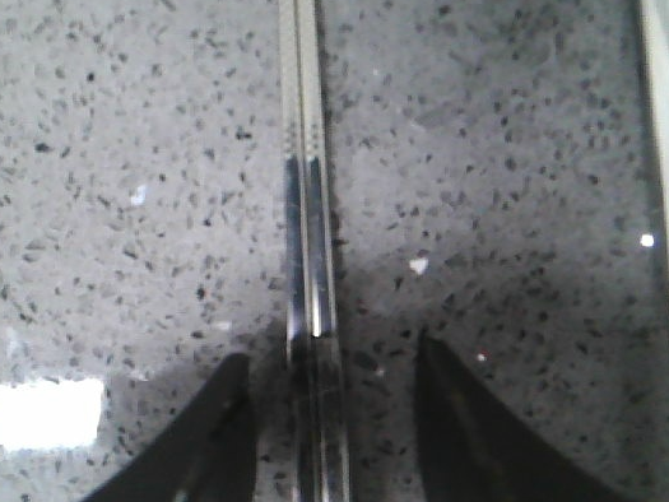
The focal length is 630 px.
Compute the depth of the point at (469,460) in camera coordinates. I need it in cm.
Roughly 8 centimetres
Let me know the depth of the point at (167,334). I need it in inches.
Roughly 5 inches
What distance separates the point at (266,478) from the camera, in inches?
Roughly 4 inches
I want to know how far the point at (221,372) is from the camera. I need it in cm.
Roughly 11 centimetres
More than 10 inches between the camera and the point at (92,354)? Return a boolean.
False
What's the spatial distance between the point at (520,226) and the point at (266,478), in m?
Roughly 0.07 metres
